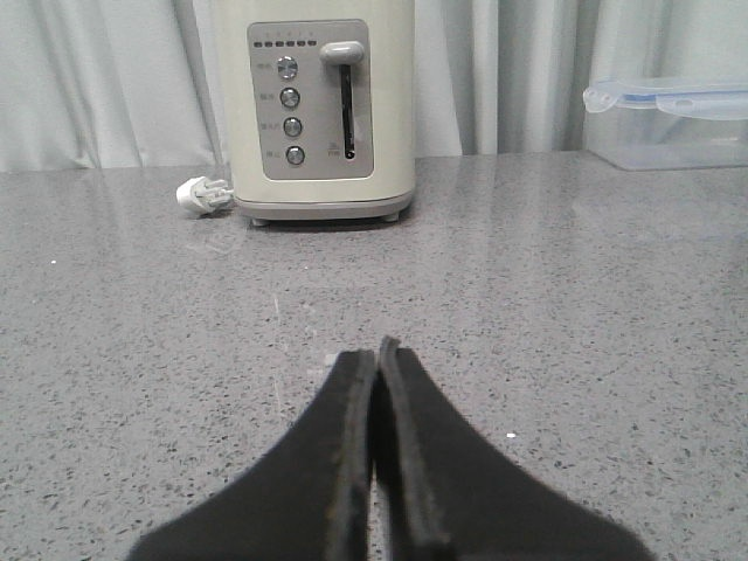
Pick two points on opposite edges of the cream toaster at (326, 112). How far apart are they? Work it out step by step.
Physical span: about 13.7 cm
Edge pixels: (226, 112), (411, 112)
Apparent span = 411 - 226 = 185 px
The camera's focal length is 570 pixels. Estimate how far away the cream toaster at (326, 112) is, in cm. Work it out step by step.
Distance from the camera = focal length * physical span / apparent span = 570 * 13.7 / 185 = 42.2 cm
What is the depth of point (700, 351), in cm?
28.0
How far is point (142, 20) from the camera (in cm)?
62.1
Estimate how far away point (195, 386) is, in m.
0.27
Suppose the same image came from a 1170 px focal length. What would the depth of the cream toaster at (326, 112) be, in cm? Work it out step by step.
Distance from the camera = focal length * physical span / apparent span = 1170 * 13.7 / 185 = 86.6 cm
